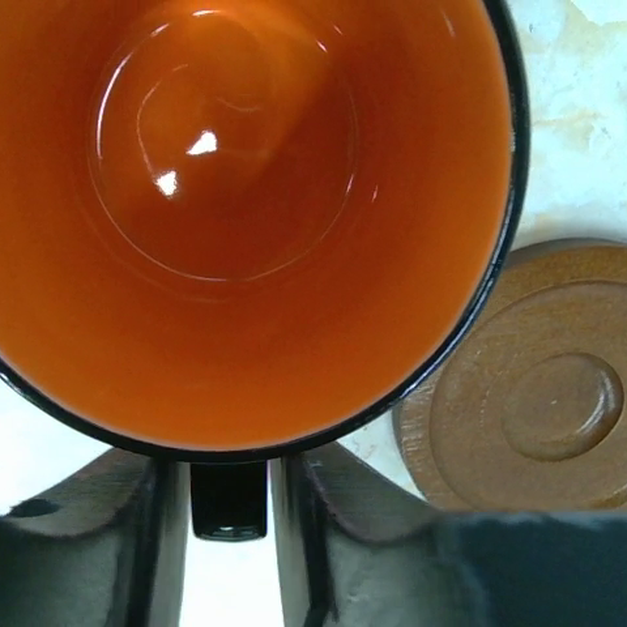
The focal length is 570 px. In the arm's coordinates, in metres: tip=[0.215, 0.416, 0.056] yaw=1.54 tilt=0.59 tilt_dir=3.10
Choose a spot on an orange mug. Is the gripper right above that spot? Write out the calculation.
Orange mug: at (210, 176)
Where the gripper would land: (232, 395)
Gap right in the picture: about -0.007 m
Gap up in the picture: about 0.055 m
Picture right, in the arm's axes = (cos(yaw), sin(yaw)) = (cos(1.54), sin(1.54)) = (0.031, 1.000)
Picture up, in the arm's axes = (-sin(yaw), cos(yaw)) = (-1.000, 0.031)
Move = gap right * picture right + gap up * picture up = -0.007 * (0.031, 1.000) + 0.055 * (-1.000, 0.031) = (-0.055, -0.005) m
Goal = tip + move = (0.215, 0.416) + (-0.055, -0.005) = (0.160, 0.411) m
Distance to move = sqrt((-0.055)^2 + (-0.005)^2) = 0.055 m
Lined up (within 0.02 m)? 0.055 >= 0.02, so no
